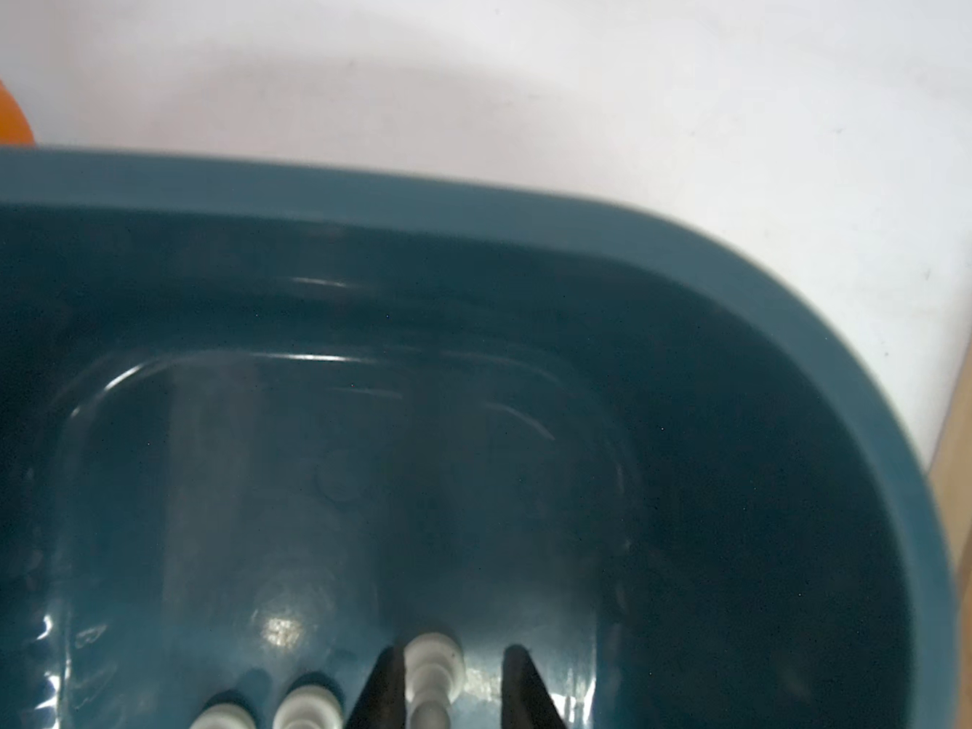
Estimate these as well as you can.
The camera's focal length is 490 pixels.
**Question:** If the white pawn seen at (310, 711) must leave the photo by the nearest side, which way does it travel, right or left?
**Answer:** Left

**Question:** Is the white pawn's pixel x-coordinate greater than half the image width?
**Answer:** No

